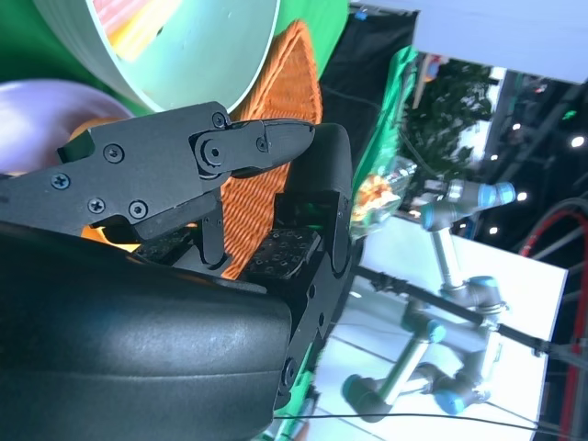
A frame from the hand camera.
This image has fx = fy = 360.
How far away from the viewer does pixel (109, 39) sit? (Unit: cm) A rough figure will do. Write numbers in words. Twenty-two centimetres.
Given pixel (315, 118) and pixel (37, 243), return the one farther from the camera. Pixel (315, 118).
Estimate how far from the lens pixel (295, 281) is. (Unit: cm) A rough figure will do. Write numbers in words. Thirteen centimetres.
